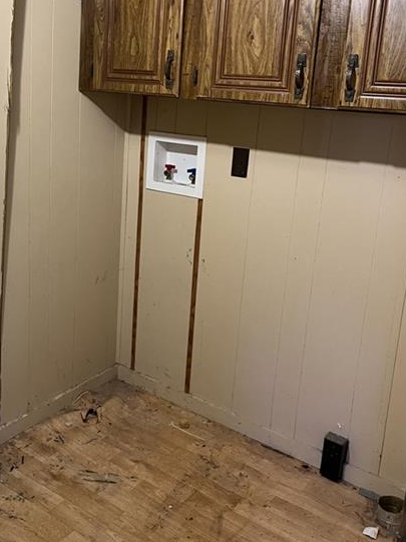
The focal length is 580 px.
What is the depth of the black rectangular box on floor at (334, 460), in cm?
220.1
